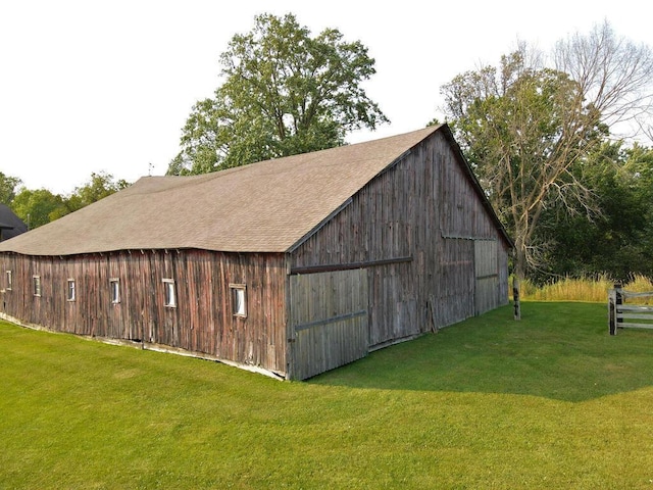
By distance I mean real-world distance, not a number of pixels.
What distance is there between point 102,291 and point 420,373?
1234 centimetres

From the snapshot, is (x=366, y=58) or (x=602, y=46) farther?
(x=366, y=58)

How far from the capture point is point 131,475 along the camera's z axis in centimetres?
709

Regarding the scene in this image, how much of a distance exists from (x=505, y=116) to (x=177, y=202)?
81.9 ft

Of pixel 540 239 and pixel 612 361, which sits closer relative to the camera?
pixel 612 361

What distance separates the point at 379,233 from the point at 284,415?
7084 mm

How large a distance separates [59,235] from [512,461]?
894 inches

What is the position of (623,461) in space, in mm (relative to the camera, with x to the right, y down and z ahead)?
(4706, 3430, 7051)

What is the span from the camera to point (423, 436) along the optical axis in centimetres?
805

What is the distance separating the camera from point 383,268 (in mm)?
14625

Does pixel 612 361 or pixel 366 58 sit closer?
pixel 612 361

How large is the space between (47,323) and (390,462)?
18.6m

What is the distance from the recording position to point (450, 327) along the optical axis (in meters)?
17.7

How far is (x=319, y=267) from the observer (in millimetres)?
12031

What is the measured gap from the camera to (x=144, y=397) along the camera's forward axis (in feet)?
34.5

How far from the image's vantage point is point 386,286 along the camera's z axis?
14.7m

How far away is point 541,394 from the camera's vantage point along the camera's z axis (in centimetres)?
990

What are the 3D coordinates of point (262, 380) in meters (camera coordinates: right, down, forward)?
(-1.62, 3.44, 11.33)

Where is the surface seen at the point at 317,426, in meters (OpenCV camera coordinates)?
(-0.17, 3.49, 8.59)

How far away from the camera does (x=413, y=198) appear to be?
16.2 meters

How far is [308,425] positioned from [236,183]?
13.4 meters

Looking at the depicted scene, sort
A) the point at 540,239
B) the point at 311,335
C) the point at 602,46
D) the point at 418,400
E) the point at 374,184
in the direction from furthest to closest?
1. the point at 540,239
2. the point at 602,46
3. the point at 374,184
4. the point at 311,335
5. the point at 418,400

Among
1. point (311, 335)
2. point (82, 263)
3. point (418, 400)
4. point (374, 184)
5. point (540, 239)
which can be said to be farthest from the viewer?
point (540, 239)
